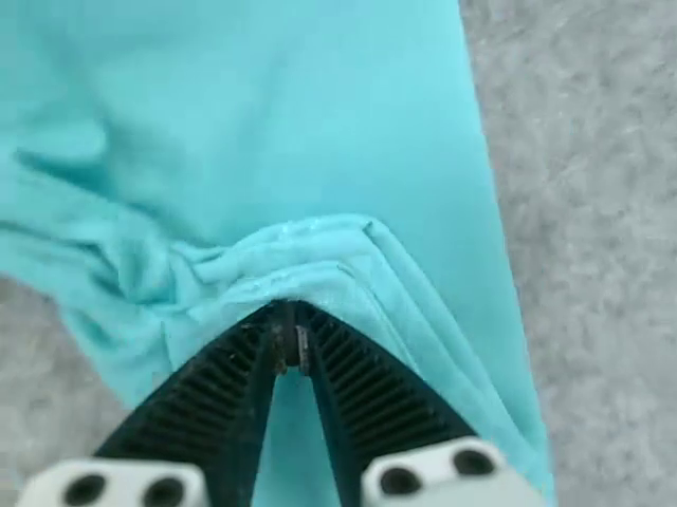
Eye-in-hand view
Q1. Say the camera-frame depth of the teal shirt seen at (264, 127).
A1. ~4.7 inches

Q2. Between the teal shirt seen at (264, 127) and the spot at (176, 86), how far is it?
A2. ~0.9 inches

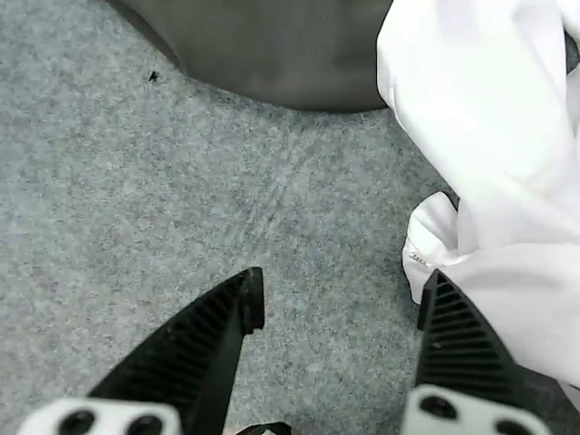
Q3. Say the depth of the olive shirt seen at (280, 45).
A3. ~8.6 inches

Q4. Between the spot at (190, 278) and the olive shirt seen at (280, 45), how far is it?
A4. ~5.3 inches

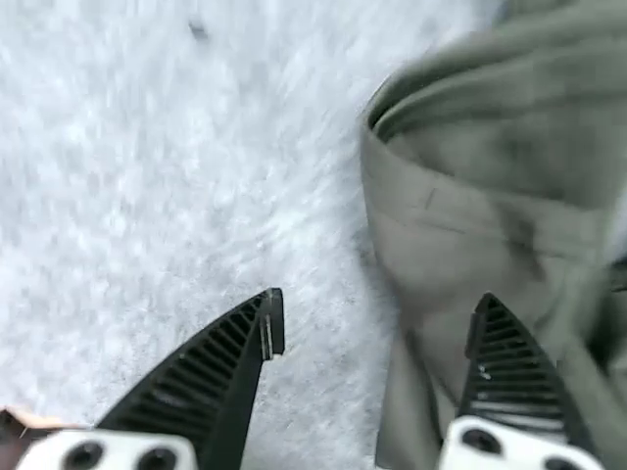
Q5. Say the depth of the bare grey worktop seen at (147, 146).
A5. ~6.8 inches

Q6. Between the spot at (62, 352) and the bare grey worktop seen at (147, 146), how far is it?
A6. ~4.4 inches

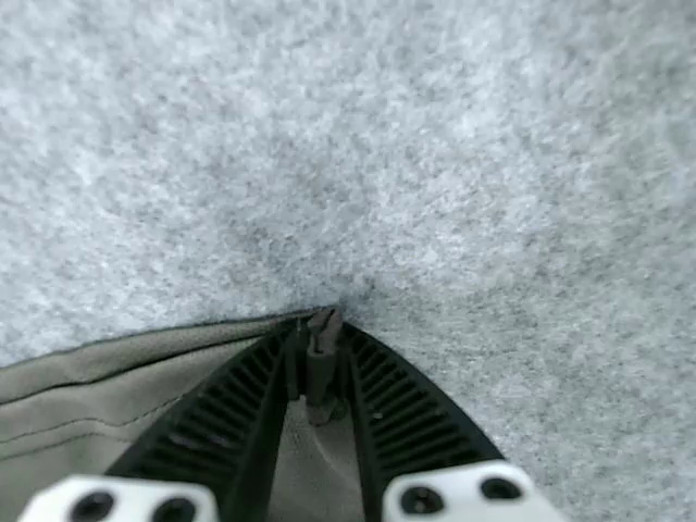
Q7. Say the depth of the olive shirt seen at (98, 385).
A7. ~4.8 inches

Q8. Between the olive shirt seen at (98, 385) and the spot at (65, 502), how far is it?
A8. ~2.2 inches

